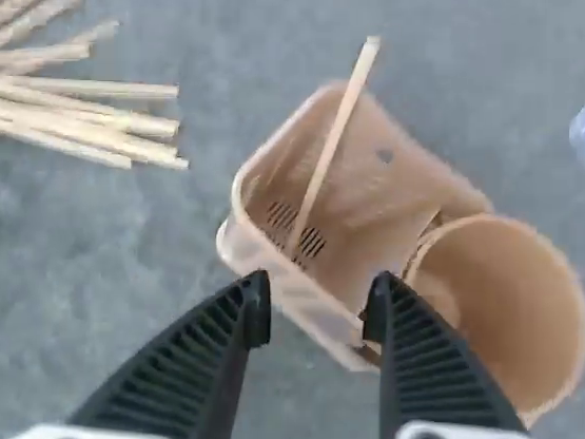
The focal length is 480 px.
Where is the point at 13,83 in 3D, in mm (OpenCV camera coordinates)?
(-183, -89, 315)

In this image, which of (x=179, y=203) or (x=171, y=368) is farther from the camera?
(x=179, y=203)

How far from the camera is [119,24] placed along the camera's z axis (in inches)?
13.39

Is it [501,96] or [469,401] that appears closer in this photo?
[469,401]

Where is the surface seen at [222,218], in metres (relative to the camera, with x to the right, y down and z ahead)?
(-0.048, 0.000, 0.333)

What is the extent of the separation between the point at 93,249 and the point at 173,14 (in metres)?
0.179

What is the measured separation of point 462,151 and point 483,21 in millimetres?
122

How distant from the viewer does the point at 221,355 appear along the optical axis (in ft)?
0.334

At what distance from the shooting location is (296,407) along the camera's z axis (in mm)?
322

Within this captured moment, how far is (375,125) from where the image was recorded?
20.7 cm

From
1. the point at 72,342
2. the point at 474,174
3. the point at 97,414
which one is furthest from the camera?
the point at 474,174

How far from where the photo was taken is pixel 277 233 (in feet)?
1.063

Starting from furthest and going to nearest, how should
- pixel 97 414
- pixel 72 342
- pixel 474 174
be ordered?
pixel 474 174 > pixel 72 342 > pixel 97 414

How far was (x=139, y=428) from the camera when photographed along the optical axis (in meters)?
0.081

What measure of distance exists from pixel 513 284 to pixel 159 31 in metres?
0.287

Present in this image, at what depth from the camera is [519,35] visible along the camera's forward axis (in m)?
0.415

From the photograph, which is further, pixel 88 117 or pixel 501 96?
pixel 501 96

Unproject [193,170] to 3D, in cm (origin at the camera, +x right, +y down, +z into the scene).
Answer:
(-6.9, -3.4, 33.4)

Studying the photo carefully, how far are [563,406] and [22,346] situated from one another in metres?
0.380

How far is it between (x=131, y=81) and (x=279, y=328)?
0.200 m

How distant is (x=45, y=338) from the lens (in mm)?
297

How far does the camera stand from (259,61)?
1.177 feet

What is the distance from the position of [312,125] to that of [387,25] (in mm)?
216
